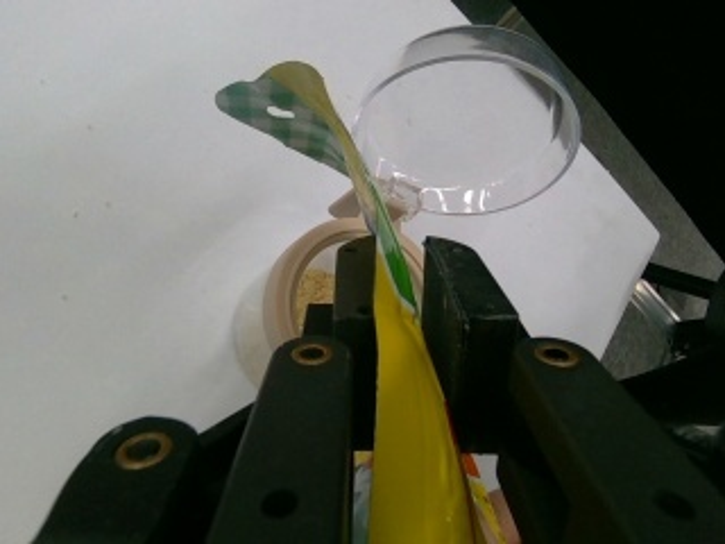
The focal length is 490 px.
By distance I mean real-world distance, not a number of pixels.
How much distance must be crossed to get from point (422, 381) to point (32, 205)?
24.5cm

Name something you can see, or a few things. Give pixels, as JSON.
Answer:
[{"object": "beige round container", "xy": [300, 302]}]

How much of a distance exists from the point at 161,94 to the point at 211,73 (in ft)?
0.113

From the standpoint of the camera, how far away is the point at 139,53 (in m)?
0.285

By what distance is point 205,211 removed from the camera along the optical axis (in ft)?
0.921

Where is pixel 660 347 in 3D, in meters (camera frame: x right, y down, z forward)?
(0.901, 0.230, 1.495)

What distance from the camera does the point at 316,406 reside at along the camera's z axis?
6.4cm

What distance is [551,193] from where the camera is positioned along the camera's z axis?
400 millimetres

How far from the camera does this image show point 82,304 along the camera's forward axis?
24.4 centimetres

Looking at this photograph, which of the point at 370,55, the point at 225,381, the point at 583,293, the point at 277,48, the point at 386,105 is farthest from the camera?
the point at 583,293

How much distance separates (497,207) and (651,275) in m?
1.382

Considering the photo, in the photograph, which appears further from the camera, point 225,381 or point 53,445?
point 225,381

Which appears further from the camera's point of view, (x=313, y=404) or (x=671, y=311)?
(x=671, y=311)

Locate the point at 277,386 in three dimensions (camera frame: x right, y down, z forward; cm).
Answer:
(-1.2, 1.6, 6.7)

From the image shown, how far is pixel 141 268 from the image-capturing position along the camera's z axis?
0.852 feet

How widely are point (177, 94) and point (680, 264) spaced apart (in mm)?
1635

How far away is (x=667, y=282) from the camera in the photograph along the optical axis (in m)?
1.341

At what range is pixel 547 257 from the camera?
15.07 inches
